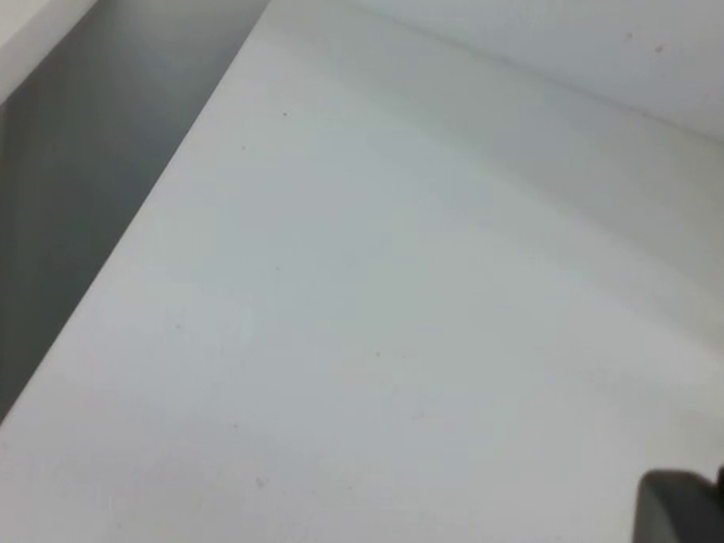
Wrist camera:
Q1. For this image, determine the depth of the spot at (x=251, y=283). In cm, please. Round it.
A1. 35 cm

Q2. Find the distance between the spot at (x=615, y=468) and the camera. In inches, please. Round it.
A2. 13 in

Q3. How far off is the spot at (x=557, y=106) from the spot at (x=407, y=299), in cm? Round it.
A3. 23 cm

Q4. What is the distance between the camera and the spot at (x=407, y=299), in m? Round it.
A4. 0.37 m

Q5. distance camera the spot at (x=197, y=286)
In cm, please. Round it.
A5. 33 cm

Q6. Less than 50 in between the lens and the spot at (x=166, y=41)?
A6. yes

